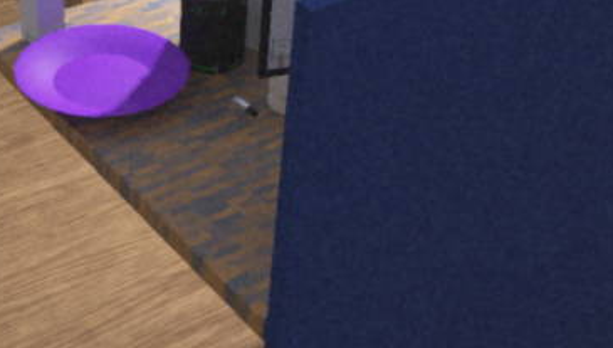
the plate located at 101,69 depth (from camera) - 1.4m
the jar located at 214,22 distance from viewpoint - 1.4m
pixel 151,84 to the jar located at 214,22 dist - 0.1m
direct distance pixel 39,17–the plate located at 101,69 - 0.1m
straight-line distance pixel 168,68 to pixel 499,315 - 0.5m
pixel 133,42 distance to camera - 1.5m
